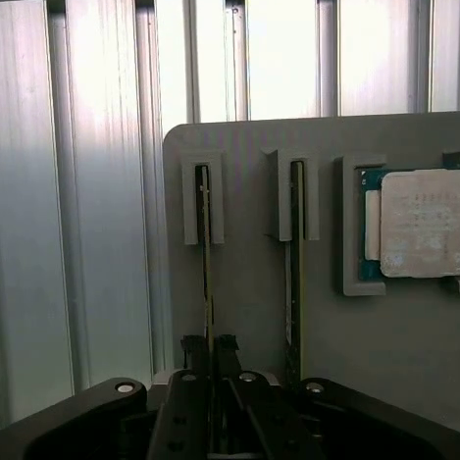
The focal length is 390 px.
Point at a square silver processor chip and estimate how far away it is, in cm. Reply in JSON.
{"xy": [430, 226], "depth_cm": 15.2}
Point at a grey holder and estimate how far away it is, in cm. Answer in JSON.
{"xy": [383, 352], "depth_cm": 17.1}
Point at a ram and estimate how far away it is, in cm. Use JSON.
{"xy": [206, 245], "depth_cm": 14.7}
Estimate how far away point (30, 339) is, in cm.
18.6
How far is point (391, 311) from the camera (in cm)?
16.9
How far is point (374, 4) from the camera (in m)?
0.165
